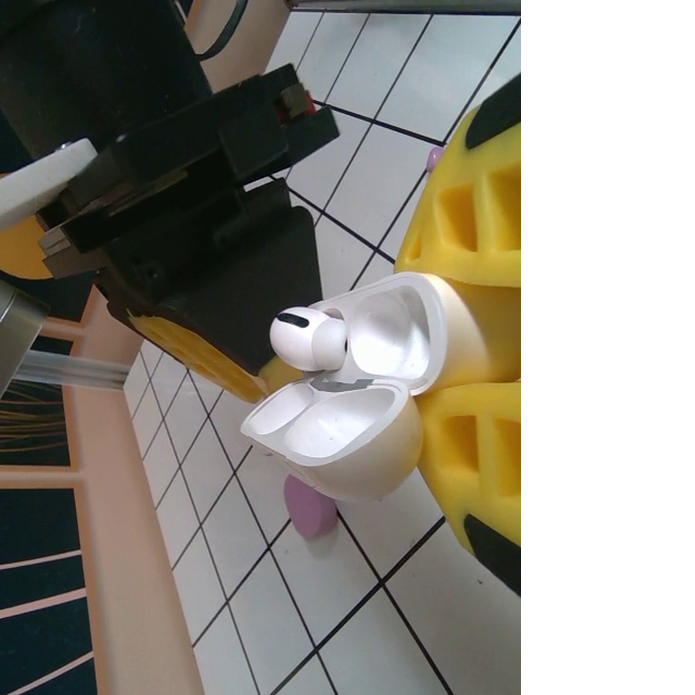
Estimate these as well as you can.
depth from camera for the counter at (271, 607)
16.6 in.
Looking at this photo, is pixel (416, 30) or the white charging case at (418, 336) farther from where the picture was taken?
Pixel (416, 30).
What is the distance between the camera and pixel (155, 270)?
4.6 in.
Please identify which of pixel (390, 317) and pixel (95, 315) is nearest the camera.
Pixel (390, 317).
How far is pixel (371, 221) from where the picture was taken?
16.1 in.
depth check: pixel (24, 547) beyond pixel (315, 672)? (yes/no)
Yes.
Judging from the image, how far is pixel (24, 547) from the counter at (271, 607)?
13.0 in.
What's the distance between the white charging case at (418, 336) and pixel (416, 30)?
18.1 in.
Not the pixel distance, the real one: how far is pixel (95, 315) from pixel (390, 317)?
32.1 in.
